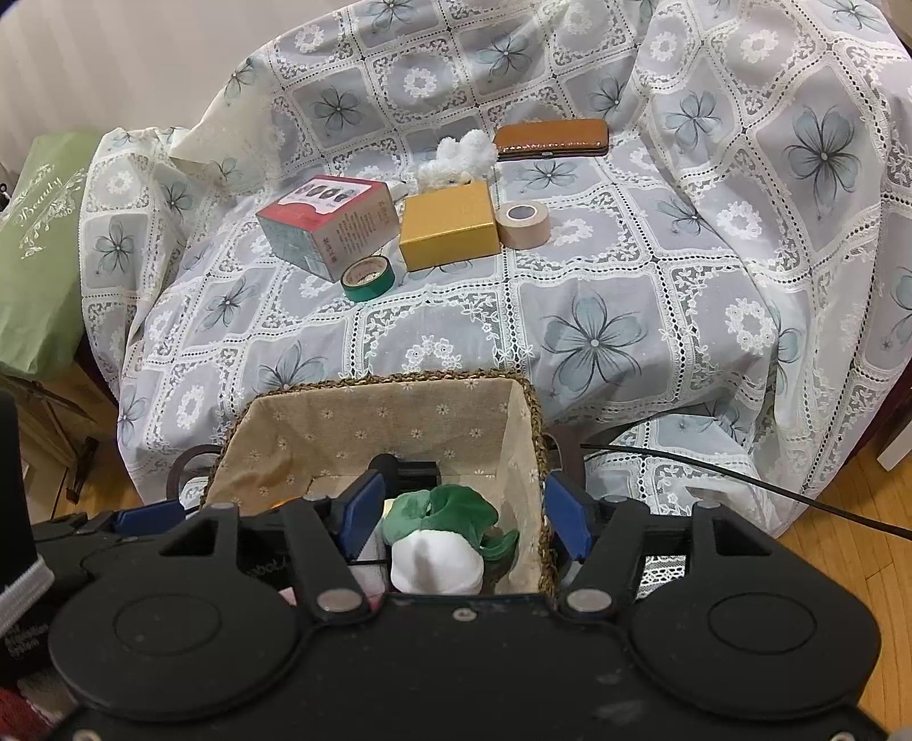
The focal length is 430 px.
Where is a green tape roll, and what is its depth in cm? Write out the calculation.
Location: (369, 279)
Edges: (343, 290), (391, 266)
Apparent span = sqrt((391 - 343)^2 + (290 - 266)^2) = 54 px
Actual span: about 4.7 cm
Distance = focal length * actual span / apparent span = 430 * 4.7 / 54 = 37.4 cm
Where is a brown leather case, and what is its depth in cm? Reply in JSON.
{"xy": [577, 137], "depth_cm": 46.4}
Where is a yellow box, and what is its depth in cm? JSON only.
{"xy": [448, 224], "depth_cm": 35.8}
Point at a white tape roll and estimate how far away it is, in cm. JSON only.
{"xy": [524, 222], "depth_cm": 35.2}
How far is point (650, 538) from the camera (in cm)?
8.1
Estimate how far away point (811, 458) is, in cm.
25.3
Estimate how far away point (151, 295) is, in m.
0.461
